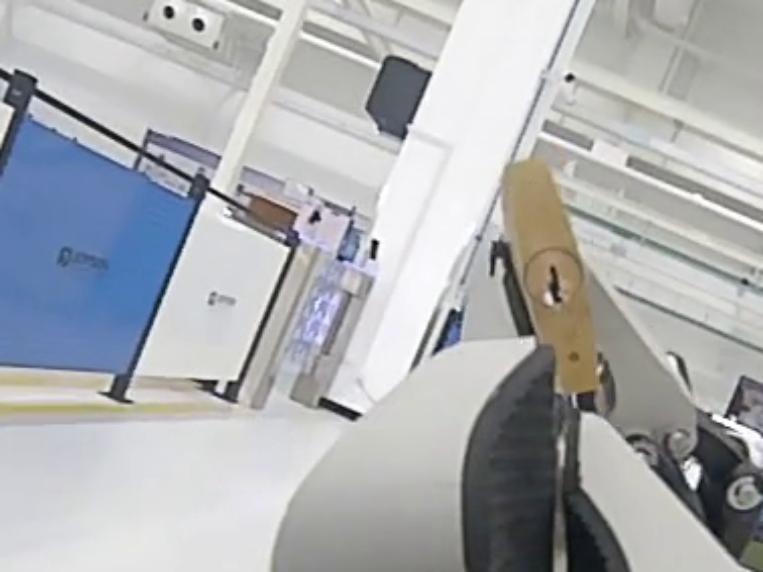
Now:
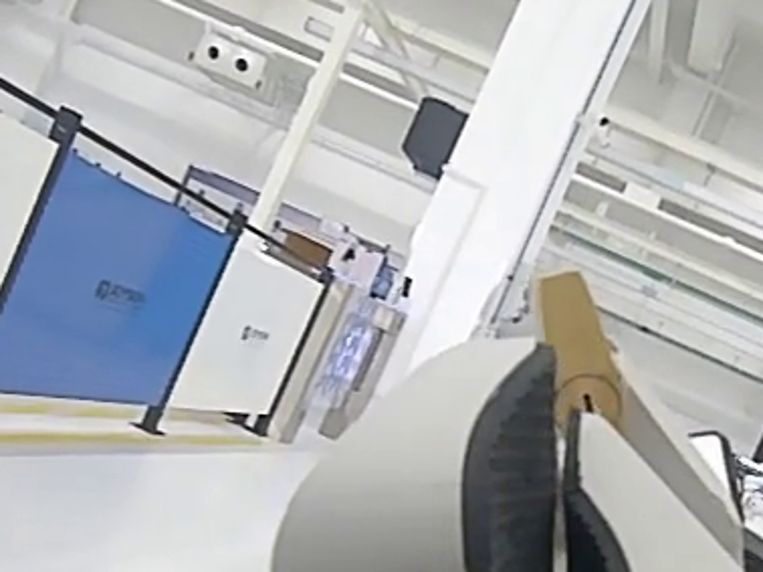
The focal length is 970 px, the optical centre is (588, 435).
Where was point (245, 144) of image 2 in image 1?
[204, 106]
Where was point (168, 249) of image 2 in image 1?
[130, 215]
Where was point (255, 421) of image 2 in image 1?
[224, 388]
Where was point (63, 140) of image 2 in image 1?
[19, 104]
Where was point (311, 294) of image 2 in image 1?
[277, 258]
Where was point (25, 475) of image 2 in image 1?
out of view
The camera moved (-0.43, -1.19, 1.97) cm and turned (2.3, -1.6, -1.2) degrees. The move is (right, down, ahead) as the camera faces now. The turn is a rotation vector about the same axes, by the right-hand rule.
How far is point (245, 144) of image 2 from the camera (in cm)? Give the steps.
Same point in image 1: (204, 106)
Lens distortion: small
Corrected for the turn = (204, 106) rotated by (-2.3, 1.6, 1.2) degrees = (246, 145)
Shift in x = 246 - 245 = 1 px, too small to triangulate
Depth ~ 634.7 cm
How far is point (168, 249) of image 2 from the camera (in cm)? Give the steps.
Same point in image 1: (130, 215)
Lens distortion: small
Corrected for the turn = (130, 215) rotated by (-2.3, 1.6, 1.2) degrees = (171, 249)
Shift in x = 171 - 168 = 3 px, too small to triangulate
Depth ~ 404.0 cm
